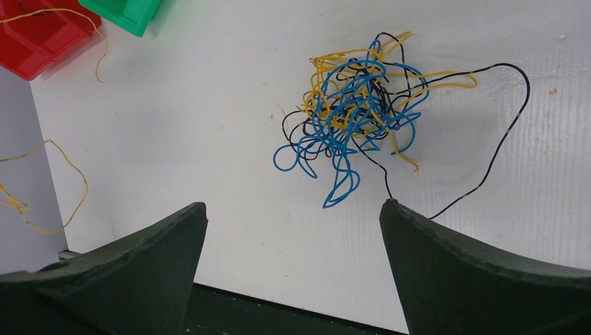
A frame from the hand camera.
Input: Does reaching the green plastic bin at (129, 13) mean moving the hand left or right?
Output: left
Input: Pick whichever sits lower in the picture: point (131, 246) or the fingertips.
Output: point (131, 246)
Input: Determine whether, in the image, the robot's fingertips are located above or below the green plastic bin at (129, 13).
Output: below
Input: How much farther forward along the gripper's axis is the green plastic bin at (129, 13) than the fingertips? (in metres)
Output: 0.294 m
